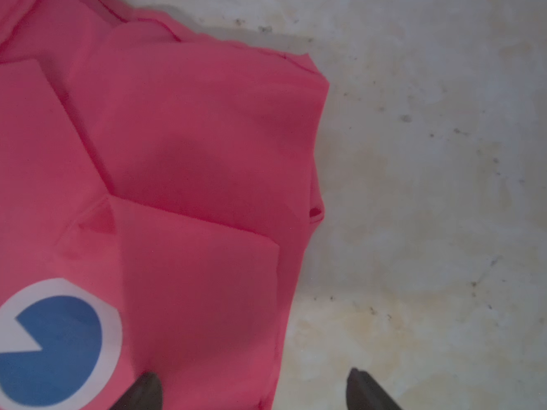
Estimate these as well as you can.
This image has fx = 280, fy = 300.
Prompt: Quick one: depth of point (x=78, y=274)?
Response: ~0.109 m

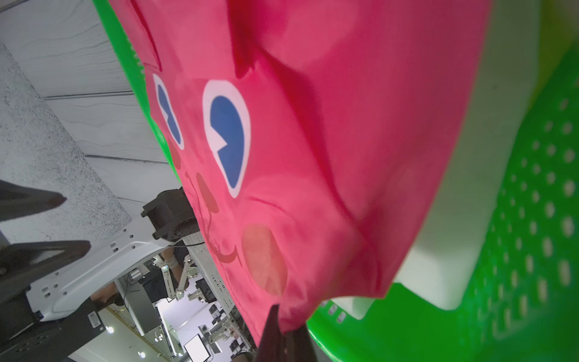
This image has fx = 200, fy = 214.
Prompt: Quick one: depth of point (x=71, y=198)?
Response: ~0.525 m

